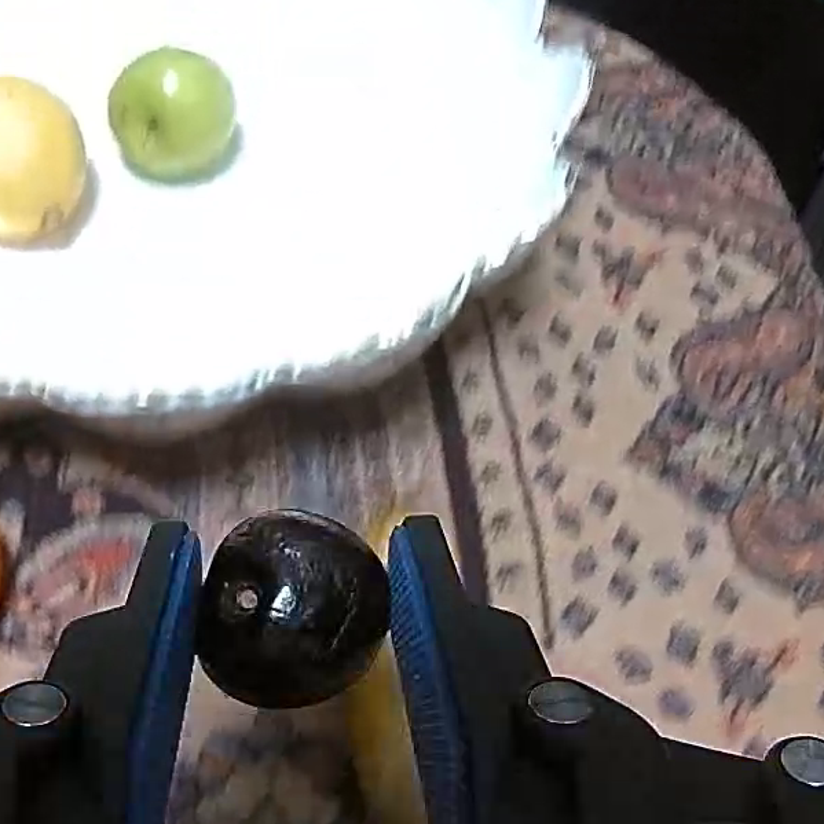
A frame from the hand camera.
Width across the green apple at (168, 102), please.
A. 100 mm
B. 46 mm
B. 46 mm
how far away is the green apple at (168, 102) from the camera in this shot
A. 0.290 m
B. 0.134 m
A. 0.290 m
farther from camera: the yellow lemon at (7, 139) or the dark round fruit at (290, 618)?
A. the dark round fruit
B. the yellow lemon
B. the yellow lemon
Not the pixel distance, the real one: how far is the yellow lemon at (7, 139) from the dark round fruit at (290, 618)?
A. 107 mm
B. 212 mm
B. 212 mm
